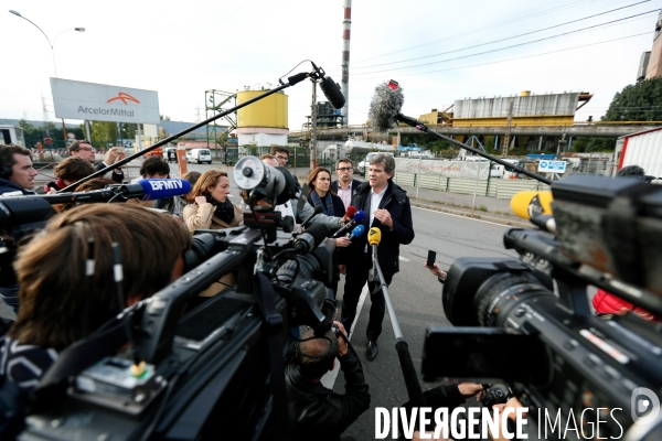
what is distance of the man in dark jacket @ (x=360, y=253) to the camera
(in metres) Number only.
3.38
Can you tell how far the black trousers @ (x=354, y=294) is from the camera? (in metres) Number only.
3.45
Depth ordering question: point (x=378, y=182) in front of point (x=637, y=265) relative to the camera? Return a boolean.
False
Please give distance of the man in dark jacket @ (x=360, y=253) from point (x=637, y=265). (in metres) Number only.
2.45
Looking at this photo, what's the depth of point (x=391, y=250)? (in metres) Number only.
3.24
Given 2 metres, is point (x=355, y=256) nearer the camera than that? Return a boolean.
False
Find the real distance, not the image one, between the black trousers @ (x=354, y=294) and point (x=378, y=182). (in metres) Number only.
1.07
